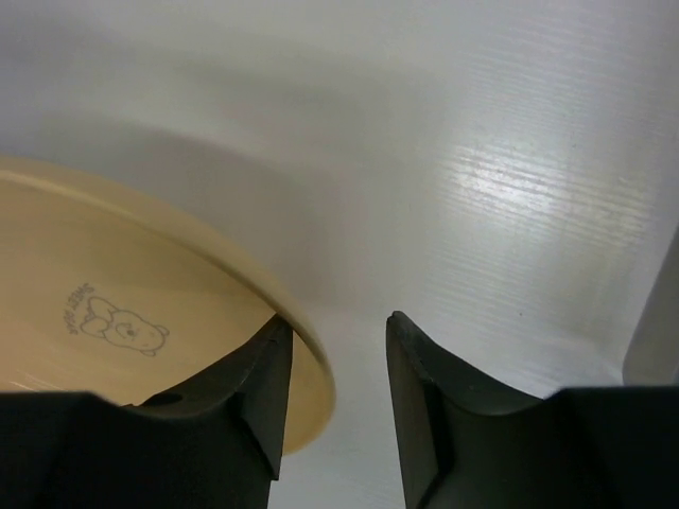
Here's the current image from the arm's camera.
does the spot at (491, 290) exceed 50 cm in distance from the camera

nope

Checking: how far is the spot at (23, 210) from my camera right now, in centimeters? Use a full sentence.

The spot at (23, 210) is at a depth of 14.2 cm.

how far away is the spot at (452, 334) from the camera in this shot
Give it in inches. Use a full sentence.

From where the picture was taken, the spot at (452, 334) is about 9.8 in away.

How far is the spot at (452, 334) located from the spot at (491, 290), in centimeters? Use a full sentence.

As the crow flies, the spot at (452, 334) to the spot at (491, 290) is 3.5 cm.

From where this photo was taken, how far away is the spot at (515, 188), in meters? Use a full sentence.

The spot at (515, 188) is at a depth of 0.222 m.

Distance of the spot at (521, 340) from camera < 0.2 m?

nope

